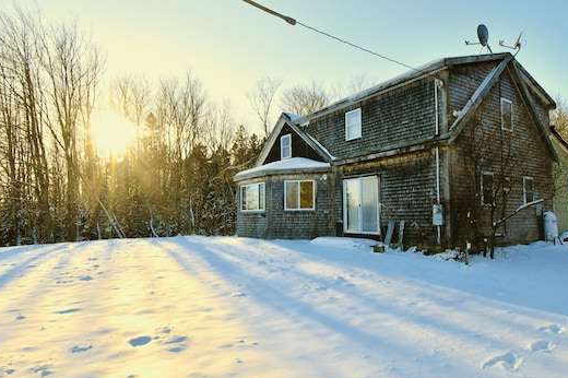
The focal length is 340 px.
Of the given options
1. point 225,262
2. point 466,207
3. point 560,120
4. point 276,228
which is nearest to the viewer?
point 225,262

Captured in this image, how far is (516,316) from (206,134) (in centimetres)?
2753

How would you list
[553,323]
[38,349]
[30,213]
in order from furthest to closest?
[30,213]
[553,323]
[38,349]

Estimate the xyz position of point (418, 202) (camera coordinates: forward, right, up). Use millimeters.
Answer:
(10459, 4168, -428)

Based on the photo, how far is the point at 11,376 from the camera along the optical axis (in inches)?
106

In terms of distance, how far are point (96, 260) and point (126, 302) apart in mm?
4472

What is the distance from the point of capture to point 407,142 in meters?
10.7

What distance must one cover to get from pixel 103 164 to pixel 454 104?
80.4ft

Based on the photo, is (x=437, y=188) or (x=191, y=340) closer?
(x=191, y=340)

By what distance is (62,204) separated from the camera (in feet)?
71.1

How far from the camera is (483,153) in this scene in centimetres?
1061

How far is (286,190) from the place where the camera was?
45.1ft

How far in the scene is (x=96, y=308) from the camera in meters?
4.52

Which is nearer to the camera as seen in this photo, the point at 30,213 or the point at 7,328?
the point at 7,328

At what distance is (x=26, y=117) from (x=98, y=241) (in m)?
9.62

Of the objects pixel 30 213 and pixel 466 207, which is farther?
pixel 30 213

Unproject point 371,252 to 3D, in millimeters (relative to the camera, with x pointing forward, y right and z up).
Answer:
(10156, 2650, -1930)

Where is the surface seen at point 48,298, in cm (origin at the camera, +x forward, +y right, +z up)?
(497, -349, -163)

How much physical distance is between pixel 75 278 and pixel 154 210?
22.3m

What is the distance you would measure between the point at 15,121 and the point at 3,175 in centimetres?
314

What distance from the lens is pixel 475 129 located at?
1060 cm

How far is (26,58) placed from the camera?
17.8 metres

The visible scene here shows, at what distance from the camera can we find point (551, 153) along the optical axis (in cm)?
1304
